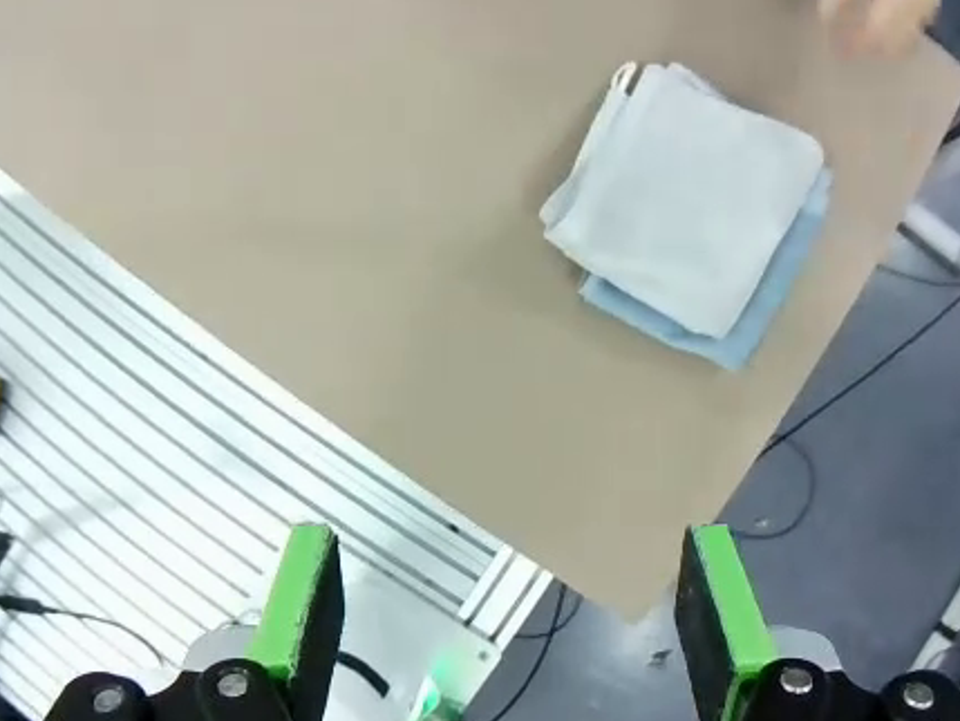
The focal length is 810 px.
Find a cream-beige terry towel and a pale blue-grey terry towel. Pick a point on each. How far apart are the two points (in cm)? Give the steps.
Cream-beige terry towel: pixel (690, 195), depth ≈ 64.2 cm
Pale blue-grey terry towel: pixel (764, 298), depth ≈ 62.6 cm
Difference across the image ≈ 10.1 cm
Depth difference = 64.2 - 62.6 = 1.6 cm
Straight-line distance = sqrt(difference across the image^2 + depth difference^2) = sqrt(10.1^2 + 1.6^2) = 10.2 cm
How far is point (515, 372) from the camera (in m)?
0.648
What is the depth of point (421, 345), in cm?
64.8
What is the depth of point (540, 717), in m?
1.509
